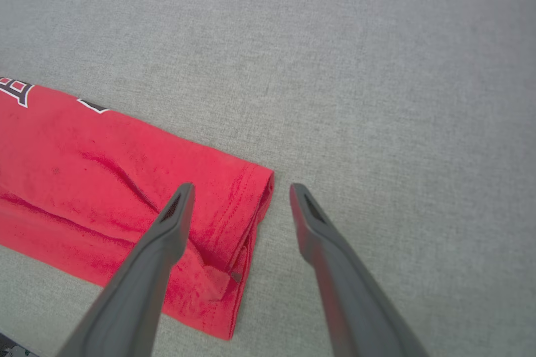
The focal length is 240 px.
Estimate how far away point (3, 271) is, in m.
0.198
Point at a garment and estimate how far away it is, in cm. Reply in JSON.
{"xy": [71, 163], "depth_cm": 19.5}
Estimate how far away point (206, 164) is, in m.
0.176
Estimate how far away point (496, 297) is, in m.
0.141
